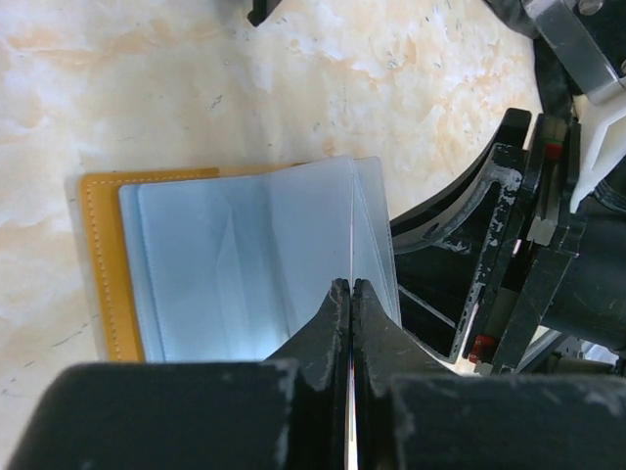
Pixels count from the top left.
Prompt: Tell me how far into the scene the point at (210, 251) sits, measured from the camera.
Response: Roughly 19.2 centimeters from the viewpoint.

Prompt: Estimate depth: the point at (423, 172).
Response: The camera is 30.7 centimeters from the point at (423, 172).

Prompt: Please verify whether the lens is less than 20 centimeters from the point at (421, 20).
Response: no

Prompt: For this photo, is the point at (155, 197) or the point at (217, 118) closer to the camera?
Response: Should be the point at (155, 197).

Prompt: How much is the distance from the point at (155, 197) to the point at (460, 190)?
Response: It's about 12.7 centimeters.

Prompt: What's the depth of the point at (148, 329) in this frame?
Response: Looks like 17.8 centimeters.

Prompt: Let me know whether the point at (460, 190) is farther from the camera than 30 centimeters.
Response: no

Prompt: Checking: how far is the point at (217, 118) from the point at (423, 172)?
Response: approx 16.4 centimeters

